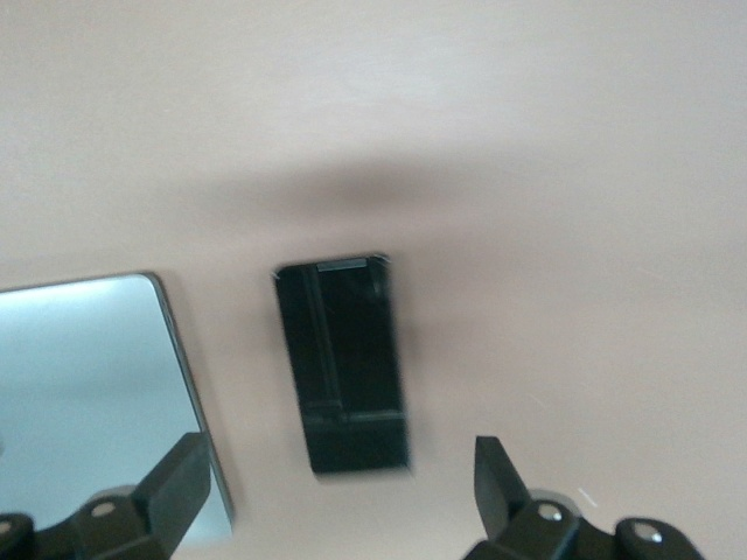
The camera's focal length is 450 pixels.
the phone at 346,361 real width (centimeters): 6.9
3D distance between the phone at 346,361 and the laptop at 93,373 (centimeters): 16.8
